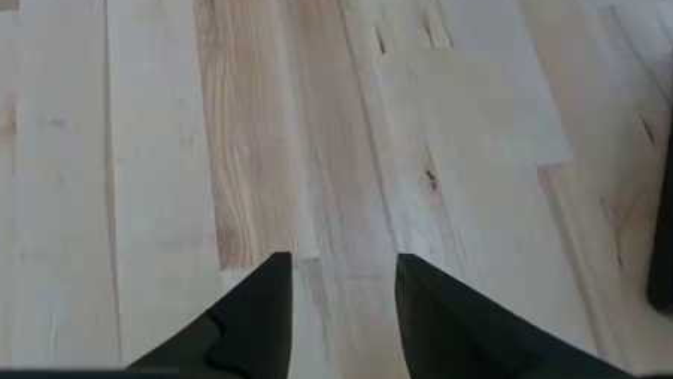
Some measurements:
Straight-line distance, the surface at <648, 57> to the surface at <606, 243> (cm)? 11.2 cm
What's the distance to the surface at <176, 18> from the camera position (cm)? 24.2 cm
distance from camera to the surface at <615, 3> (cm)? 28.1 cm
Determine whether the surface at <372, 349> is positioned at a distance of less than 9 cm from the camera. no
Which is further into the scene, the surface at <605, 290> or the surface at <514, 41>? the surface at <514, 41>
